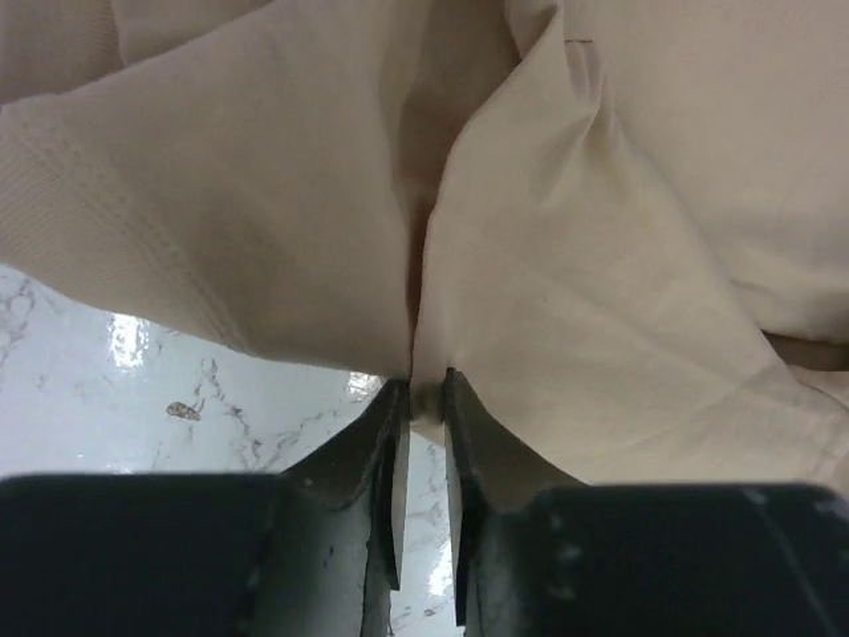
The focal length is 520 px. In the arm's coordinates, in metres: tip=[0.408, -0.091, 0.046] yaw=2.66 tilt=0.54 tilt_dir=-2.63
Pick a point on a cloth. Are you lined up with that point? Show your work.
Cloth: pixel (264, 226)
Where the gripper would land: (418, 373)
Gap right in the picture ≈ -0.038 m
Gap up in the picture ≈ 0.047 m
Picture right, in the arm's axes = (cos(yaw), sin(yaw)) = (cos(2.66), sin(2.66)) = (-0.886, 0.463)
Picture up, in the arm's axes = (-sin(yaw), cos(yaw)) = (-0.463, -0.886)
Move = gap right × picture right + gap up × picture up = -0.038 × (-0.886, 0.463) + 0.047 × (-0.463, -0.886) = (0.012, -0.059) m
Goal = tip + move = (0.408, -0.091) + (0.012, -0.059) = (0.420, -0.150) m
Distance to move = √(0.012² + (-0.059)²) = 0.060 m
Lined up (within 0.02 m)? 0.060 ≥ 0.02, so no
